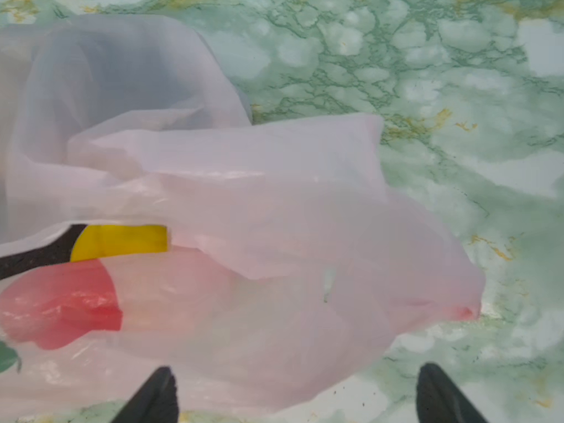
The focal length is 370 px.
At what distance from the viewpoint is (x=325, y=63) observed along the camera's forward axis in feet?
0.866

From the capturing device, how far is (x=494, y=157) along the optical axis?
24.0 cm

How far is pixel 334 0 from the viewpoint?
269 mm

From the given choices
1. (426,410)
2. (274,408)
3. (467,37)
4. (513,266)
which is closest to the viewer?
(426,410)

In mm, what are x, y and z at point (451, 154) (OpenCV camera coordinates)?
(114, -37, 244)

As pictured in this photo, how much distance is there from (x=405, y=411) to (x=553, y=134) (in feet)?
0.625

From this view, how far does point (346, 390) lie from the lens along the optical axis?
0.776ft

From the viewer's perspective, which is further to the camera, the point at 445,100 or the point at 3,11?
the point at 3,11

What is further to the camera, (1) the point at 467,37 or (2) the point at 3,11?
(2) the point at 3,11

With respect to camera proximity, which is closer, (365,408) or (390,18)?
(365,408)

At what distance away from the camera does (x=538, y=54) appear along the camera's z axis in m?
0.243

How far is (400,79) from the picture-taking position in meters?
0.255

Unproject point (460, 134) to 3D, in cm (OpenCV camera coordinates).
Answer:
(12.2, -5.0, 24.4)

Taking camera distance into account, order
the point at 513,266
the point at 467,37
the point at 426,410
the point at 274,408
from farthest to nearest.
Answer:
the point at 467,37 > the point at 513,266 > the point at 274,408 > the point at 426,410

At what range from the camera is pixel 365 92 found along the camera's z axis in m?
0.257

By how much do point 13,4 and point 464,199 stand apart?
38.9cm

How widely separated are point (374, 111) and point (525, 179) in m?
0.105

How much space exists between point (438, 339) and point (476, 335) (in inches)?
0.88

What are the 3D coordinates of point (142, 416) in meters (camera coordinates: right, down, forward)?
(-0.027, 0.037, 0.078)

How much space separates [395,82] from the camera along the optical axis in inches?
10.04

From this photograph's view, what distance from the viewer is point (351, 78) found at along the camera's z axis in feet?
0.852

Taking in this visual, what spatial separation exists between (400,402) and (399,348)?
0.092 ft

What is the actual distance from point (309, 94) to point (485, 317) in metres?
0.177
